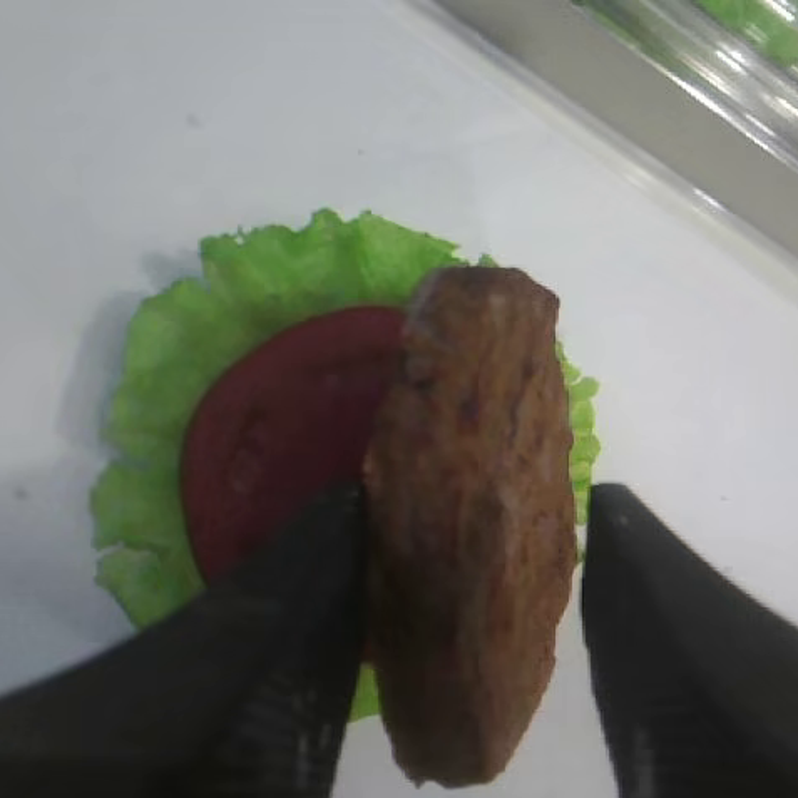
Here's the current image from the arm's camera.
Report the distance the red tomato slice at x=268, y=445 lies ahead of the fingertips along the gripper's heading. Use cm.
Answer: 5.6 centimeters
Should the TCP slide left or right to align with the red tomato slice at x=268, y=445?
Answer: Left
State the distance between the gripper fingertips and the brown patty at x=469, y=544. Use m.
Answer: 0.012 meters
